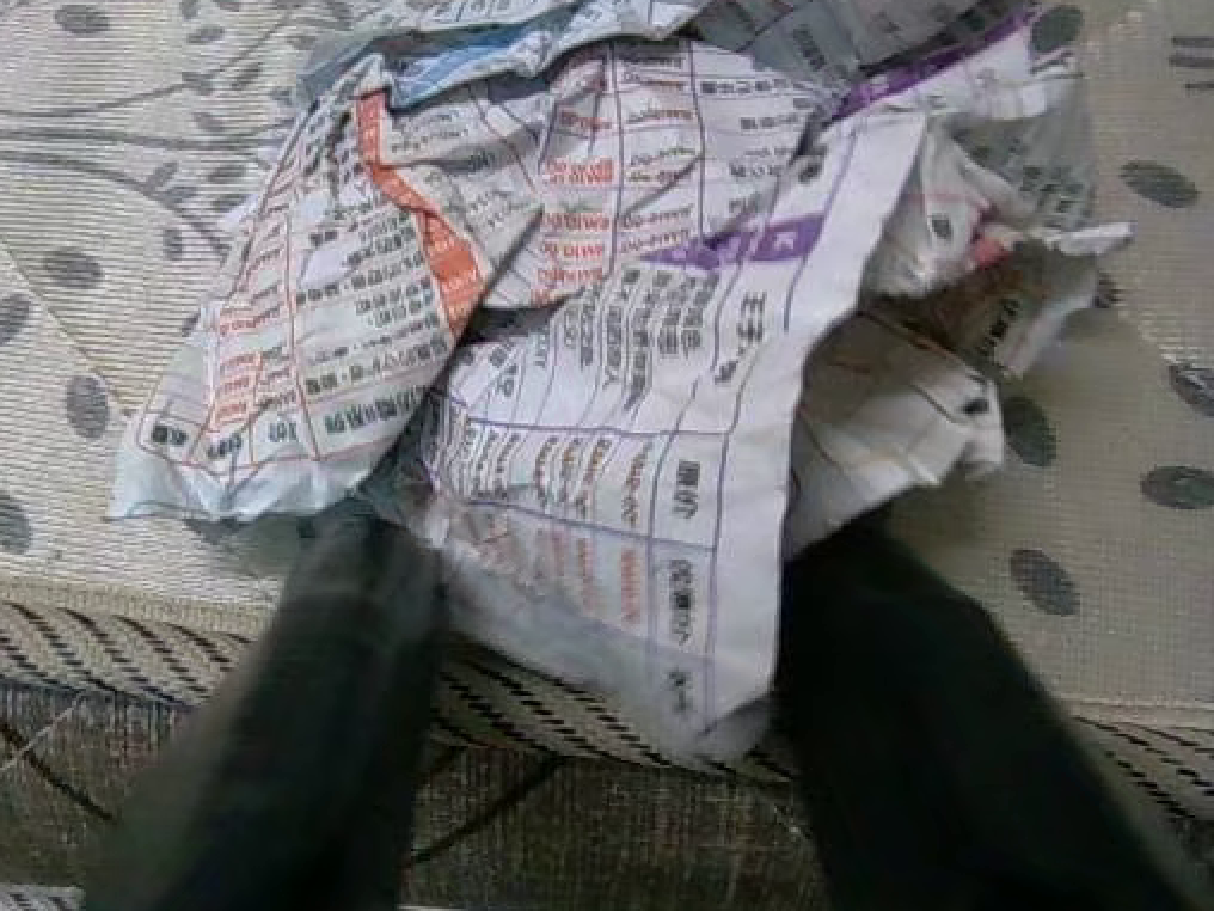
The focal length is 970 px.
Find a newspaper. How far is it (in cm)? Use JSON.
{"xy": [565, 247], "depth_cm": 9.3}
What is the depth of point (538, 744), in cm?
8.7
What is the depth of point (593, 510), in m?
0.08
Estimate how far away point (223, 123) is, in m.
0.12
